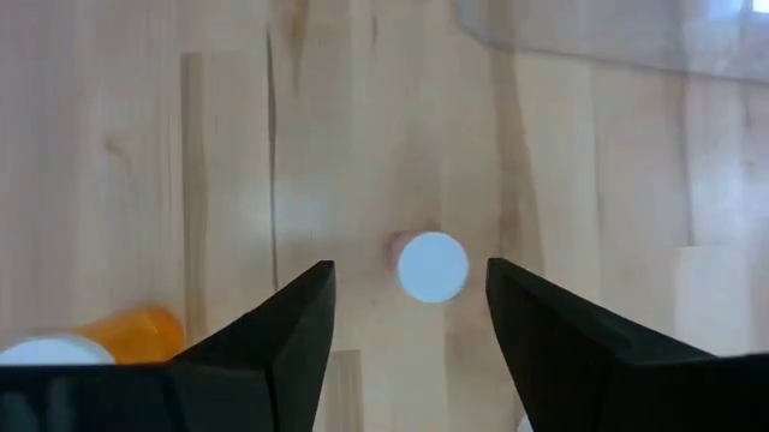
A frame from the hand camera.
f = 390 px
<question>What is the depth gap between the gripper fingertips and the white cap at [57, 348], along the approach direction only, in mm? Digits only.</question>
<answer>9</answer>
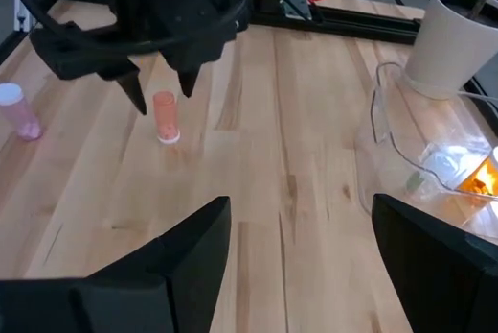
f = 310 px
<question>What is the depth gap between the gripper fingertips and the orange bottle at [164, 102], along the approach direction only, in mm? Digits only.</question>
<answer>239</answer>
